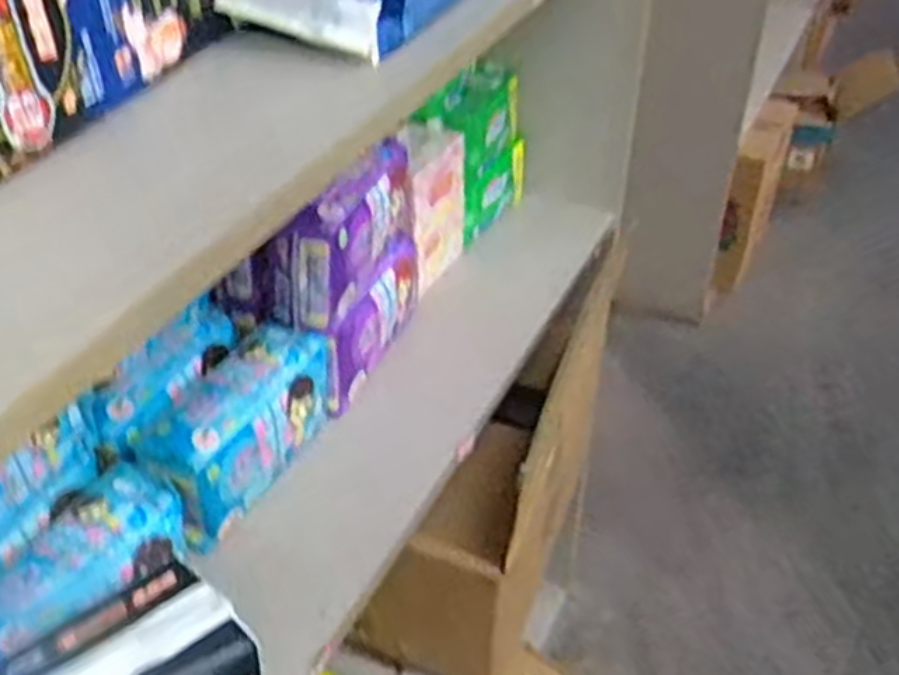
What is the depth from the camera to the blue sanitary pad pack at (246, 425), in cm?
67.4
